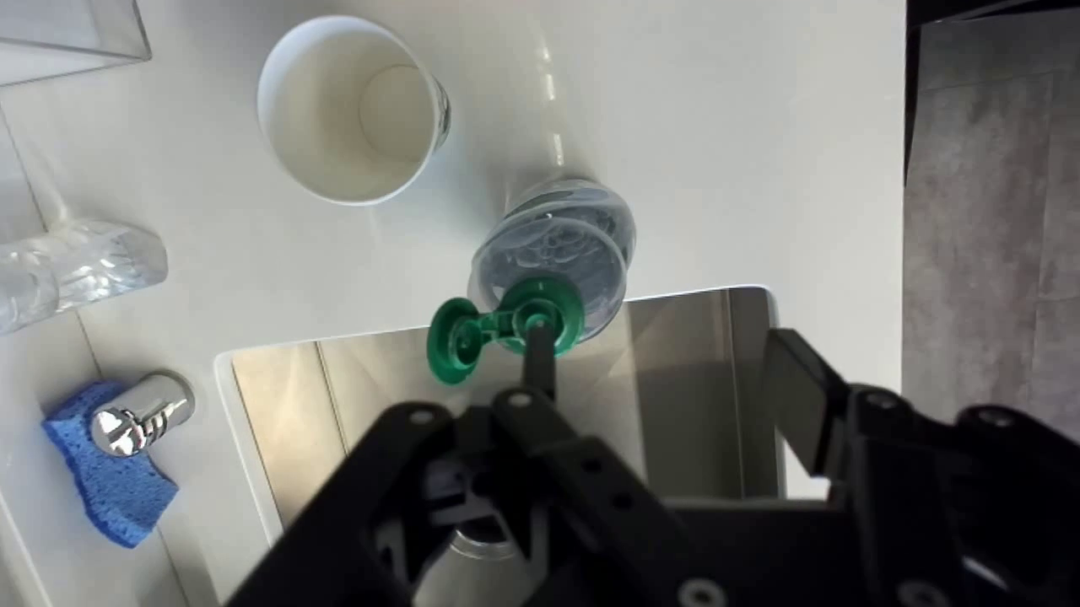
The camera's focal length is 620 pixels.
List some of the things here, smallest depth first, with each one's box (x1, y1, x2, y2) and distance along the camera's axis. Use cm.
clear plastic container: [0, 0, 151, 86]; 33.7 cm
white paper cup: [256, 16, 450, 206]; 38.3 cm
clear plastic bottle: [0, 220, 167, 334]; 39.5 cm
blue sponge: [42, 382, 177, 548]; 44.2 cm
metal sink: [233, 287, 783, 606]; 63.8 cm

